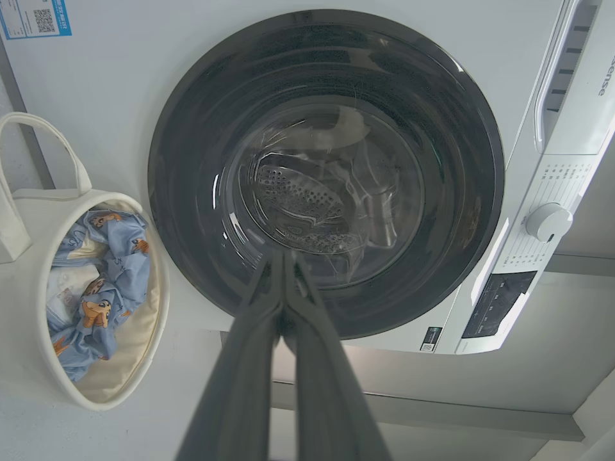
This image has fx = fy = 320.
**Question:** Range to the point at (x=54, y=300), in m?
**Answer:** Approximately 0.359 meters.

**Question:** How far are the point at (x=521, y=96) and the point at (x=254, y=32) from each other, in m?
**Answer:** Approximately 0.322 meters.

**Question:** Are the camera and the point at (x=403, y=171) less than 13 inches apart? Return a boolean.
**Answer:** False

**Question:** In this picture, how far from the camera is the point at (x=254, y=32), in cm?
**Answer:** Approximately 34.2 centimeters.

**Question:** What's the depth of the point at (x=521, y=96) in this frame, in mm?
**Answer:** Approximately 375 millimeters.

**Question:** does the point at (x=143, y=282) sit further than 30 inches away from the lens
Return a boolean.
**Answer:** False

